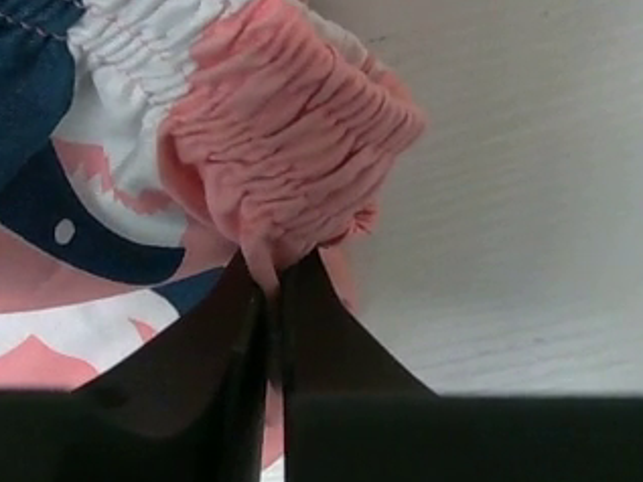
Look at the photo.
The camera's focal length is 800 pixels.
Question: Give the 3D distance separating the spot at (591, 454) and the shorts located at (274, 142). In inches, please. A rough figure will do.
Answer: I'd say 4 inches.

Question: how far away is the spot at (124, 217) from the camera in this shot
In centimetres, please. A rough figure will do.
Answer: Somewhere near 15 centimetres.

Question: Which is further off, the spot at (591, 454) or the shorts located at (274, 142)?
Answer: That's the shorts located at (274, 142).

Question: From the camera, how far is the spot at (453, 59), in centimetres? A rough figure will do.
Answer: It's 14 centimetres away.

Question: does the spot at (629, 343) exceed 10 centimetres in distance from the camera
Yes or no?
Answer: yes

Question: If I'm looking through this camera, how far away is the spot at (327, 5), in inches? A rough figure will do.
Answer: Its depth is about 5 inches.

